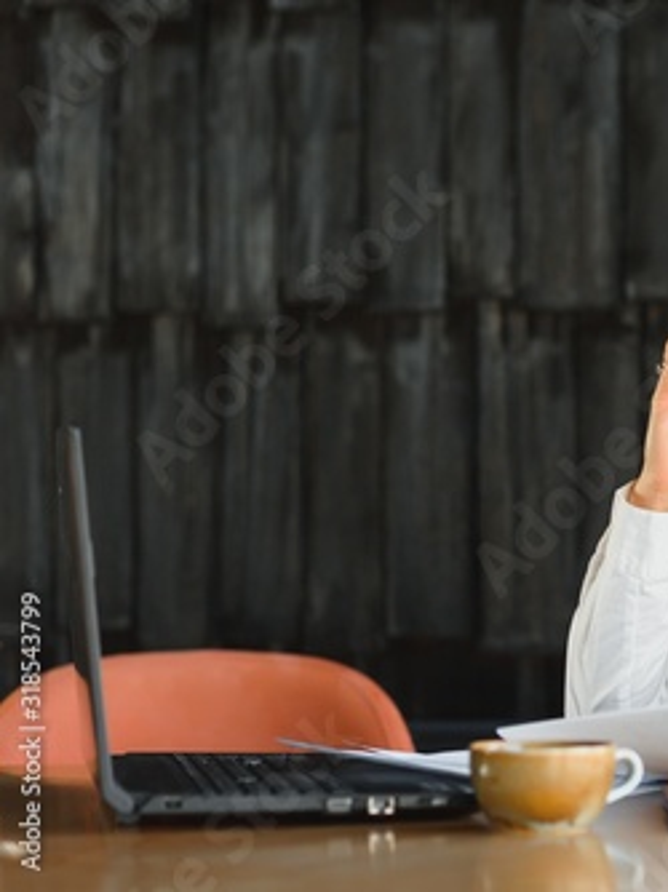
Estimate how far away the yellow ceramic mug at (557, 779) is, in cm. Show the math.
Opposite edges: (470, 776), (642, 779)
True size ≈ 11.8 cm
Apparent size = √((642 - 470)² + (779 - 776)²) = 172 px
Focal length ≈ 3350 px
Depth = focal length × true size / apparent size = 3350 × 11.8 / 172 = 229.8 cm
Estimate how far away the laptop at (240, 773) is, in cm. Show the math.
Opposite edges: (58, 435), (474, 808)
True size ≈ 39.4 cm
Apparent size = √((474 - 58)² + (808 - 435)²) = 559 px
Depth = focal length × true size / apparent size = 3350 × 39.4 / 559 = 236.1 cm
